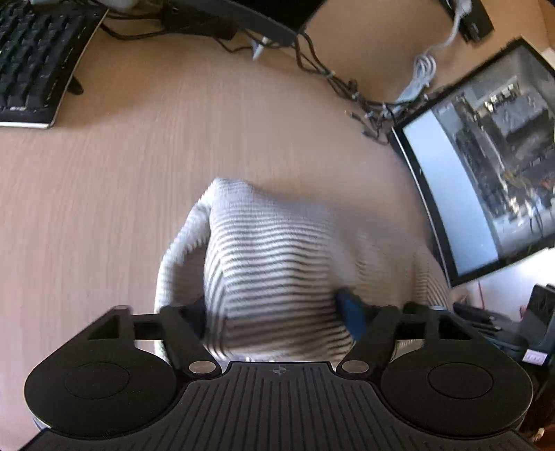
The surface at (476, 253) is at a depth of 34 centimeters.
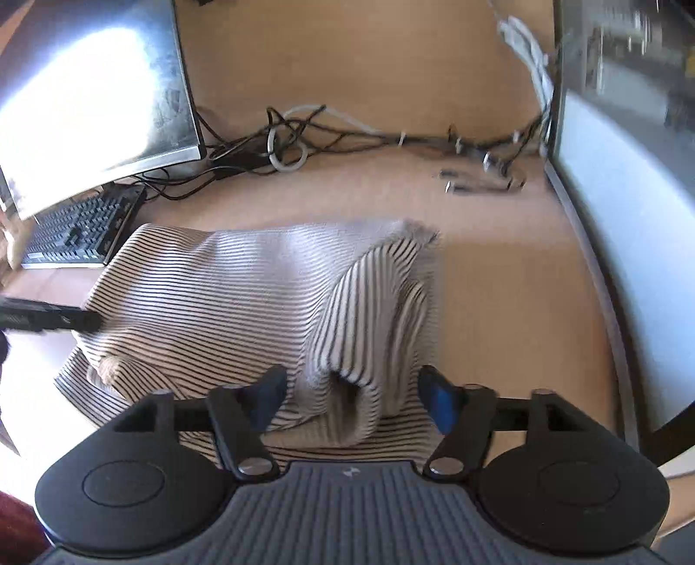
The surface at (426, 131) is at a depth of 41 centimeters.
